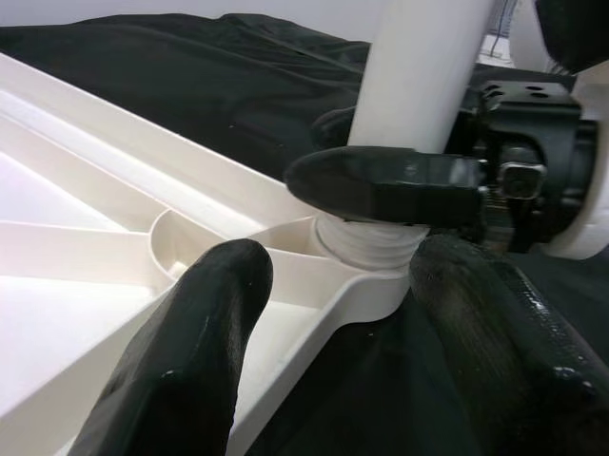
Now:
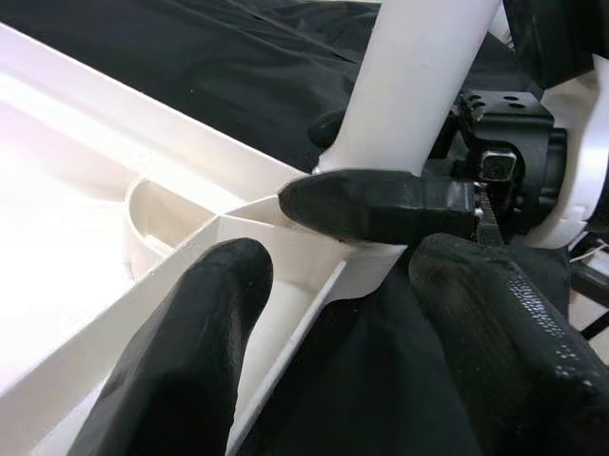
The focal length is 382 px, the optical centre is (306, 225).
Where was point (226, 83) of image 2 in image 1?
[262, 117]
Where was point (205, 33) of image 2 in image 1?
[245, 73]
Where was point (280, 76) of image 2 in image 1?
[314, 107]
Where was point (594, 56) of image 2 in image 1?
out of view
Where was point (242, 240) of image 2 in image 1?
on the gripper
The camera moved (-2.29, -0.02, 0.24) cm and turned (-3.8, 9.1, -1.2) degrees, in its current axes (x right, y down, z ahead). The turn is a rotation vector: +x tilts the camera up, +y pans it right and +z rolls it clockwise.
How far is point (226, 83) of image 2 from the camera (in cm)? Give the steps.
In image 1: (262, 117)
Lens distortion: small
With the camera's turn undone = (262, 117) rotated by (3.8, -9.1, 1.2) degrees = (200, 83)
Shift in x = 200 − 226 = -26 px
Pixels from centre = 200 − 306 = -106 px
Depth = (focal length × move right − pixels from centre × move ahead) ÷ shift = (382 × (-2.29) − (-106) × 0.24) ÷ (-26) = (-874.78 − (-25.44)) ÷ (-26) = -849.34 ÷ (-26) = 32.7 cm
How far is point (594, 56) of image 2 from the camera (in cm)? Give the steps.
In image 1: out of view, so can't triangulate
Estimated depth ≈ 12.6 cm
